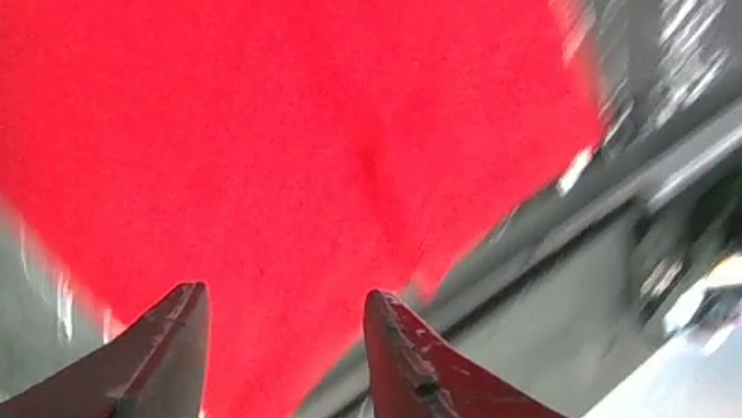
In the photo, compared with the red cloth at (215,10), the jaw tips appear lower.
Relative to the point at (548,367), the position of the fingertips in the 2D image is higher.
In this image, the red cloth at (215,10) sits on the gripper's left.
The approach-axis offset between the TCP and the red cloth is 4.9 inches.
